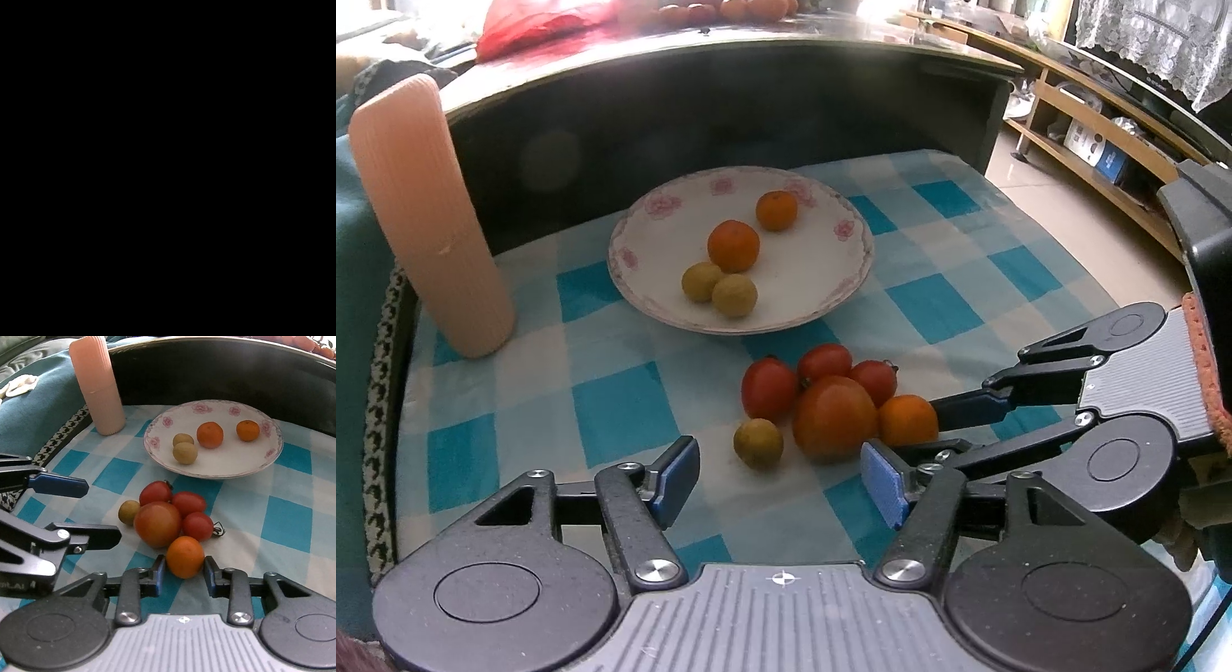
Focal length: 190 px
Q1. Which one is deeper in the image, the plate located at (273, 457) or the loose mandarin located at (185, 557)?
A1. The plate

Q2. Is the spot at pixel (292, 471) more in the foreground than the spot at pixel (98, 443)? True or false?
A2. True

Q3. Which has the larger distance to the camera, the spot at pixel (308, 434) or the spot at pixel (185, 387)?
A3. The spot at pixel (185, 387)

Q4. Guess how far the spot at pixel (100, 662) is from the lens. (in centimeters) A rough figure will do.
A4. 4 cm

